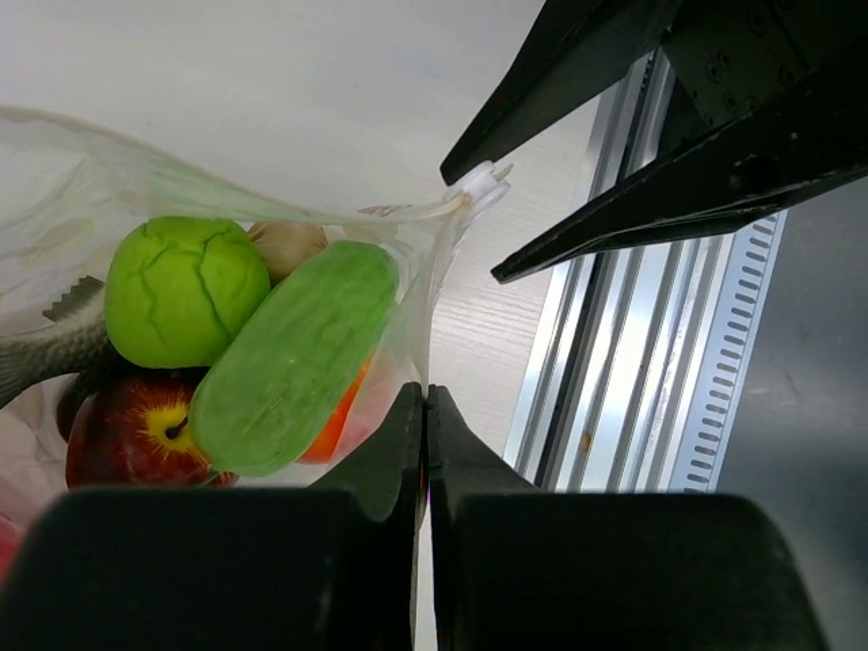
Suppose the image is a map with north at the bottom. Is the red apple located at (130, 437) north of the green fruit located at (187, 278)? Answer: Yes.
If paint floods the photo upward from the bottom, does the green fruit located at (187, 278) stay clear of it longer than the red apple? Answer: Yes.
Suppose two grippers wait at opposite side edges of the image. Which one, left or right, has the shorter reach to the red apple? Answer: Left.
